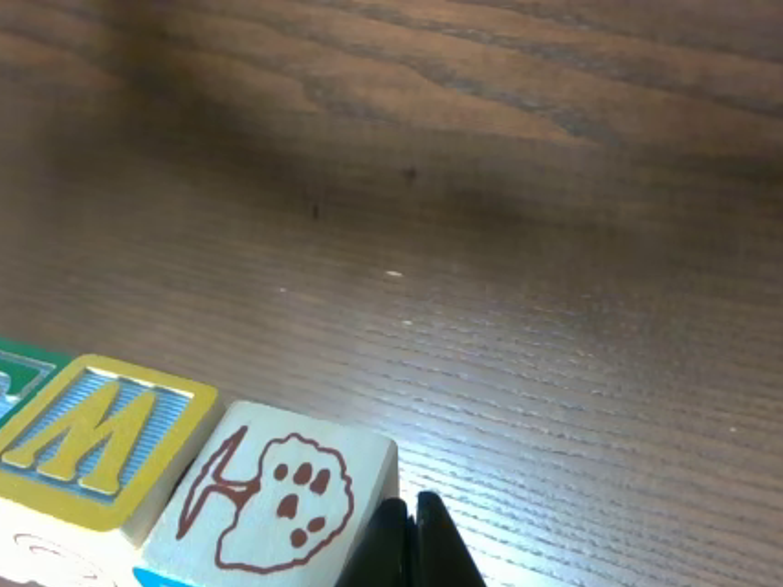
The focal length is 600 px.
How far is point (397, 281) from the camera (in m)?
0.207
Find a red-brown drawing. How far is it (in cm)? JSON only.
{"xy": [294, 503], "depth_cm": 8.9}
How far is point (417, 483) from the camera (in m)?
0.207
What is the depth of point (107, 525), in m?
0.087
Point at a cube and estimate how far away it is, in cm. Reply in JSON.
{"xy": [70, 479], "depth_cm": 9.3}
